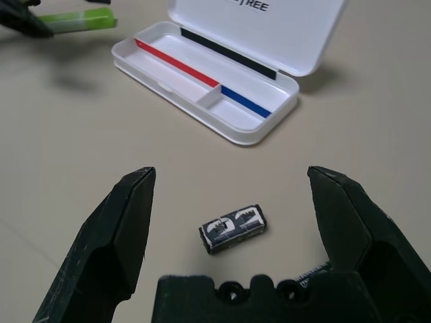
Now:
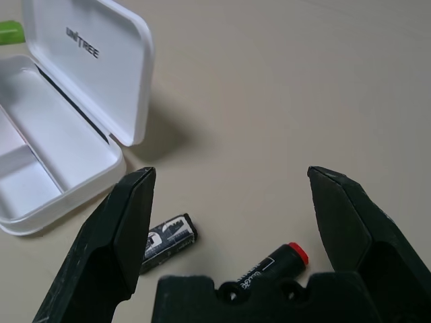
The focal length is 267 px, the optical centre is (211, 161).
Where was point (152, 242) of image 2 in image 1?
[226, 227]
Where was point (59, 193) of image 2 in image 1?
hidden
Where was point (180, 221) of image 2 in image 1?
[252, 211]
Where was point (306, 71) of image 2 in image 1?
[390, 67]
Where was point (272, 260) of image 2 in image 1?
hidden
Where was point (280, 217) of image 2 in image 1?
hidden
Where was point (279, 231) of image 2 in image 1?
hidden
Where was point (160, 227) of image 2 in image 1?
[233, 214]
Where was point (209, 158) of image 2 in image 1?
[280, 152]
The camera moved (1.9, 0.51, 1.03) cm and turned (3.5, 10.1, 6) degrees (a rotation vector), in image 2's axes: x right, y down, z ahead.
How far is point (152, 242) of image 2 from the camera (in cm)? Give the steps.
In image 1: (226, 227)
Lens distortion: small
Without the rotation = (226, 227) rotated by (-3.5, -10.1, -6) degrees = (187, 245)
Parallax in x = 187 − 152 = 35 px
Pixels from centre = 187 − 211 = -24 px
Depth = (focal length × move right − pixels from centre × move ahead) / parallax = (267 × 1.9 − (-24) × 1.03) / 35 = (507.3 − (-24.72)) / 35 = 532.02 / 35 = 15.2 cm
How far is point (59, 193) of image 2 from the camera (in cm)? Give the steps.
In image 1: hidden, so can't triangulate
Depth ≈ 18.2 cm
